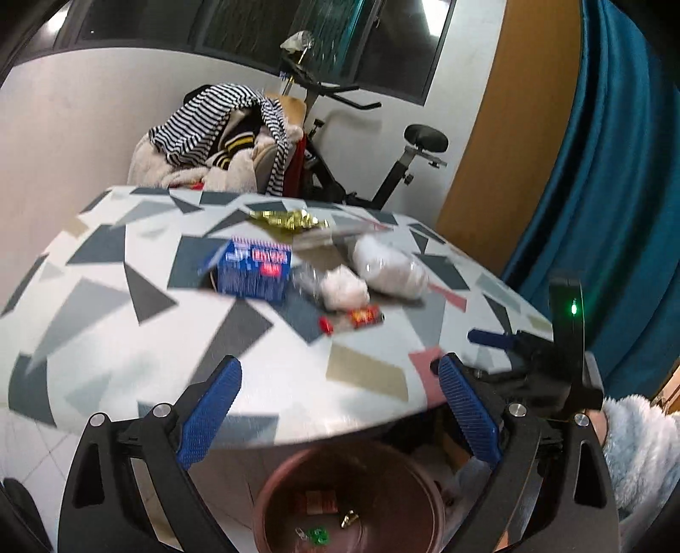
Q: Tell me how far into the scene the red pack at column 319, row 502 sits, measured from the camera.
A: 0.388 m
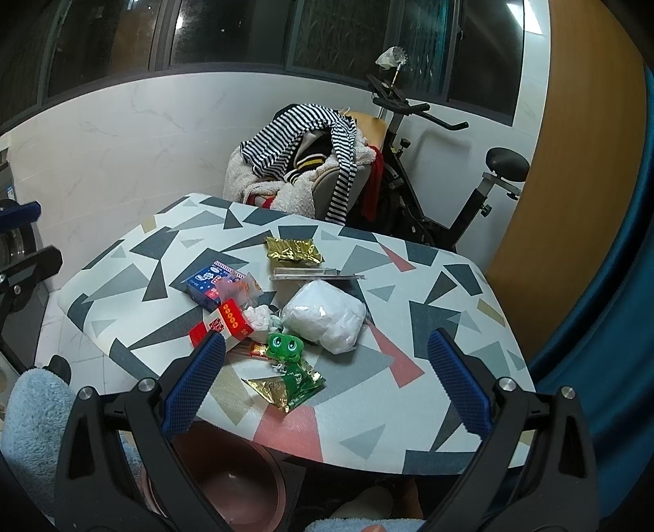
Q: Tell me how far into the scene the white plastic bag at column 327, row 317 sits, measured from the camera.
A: 0.338 m
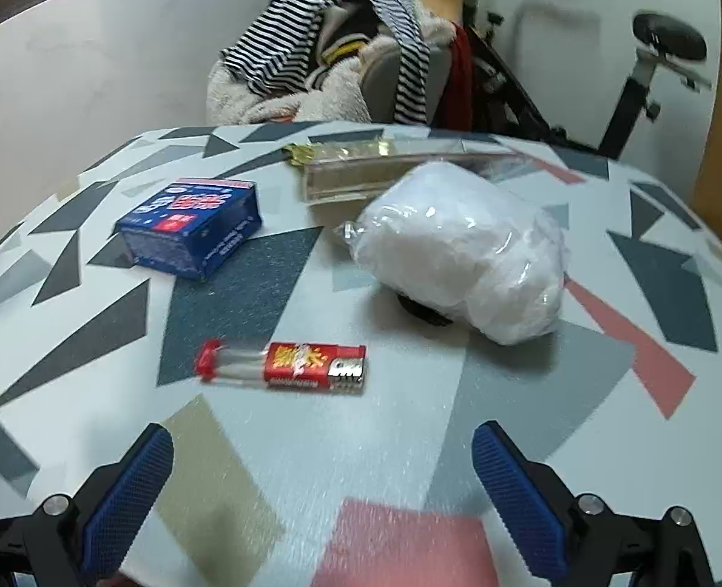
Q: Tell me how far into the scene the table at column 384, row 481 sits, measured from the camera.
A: 0.136 m
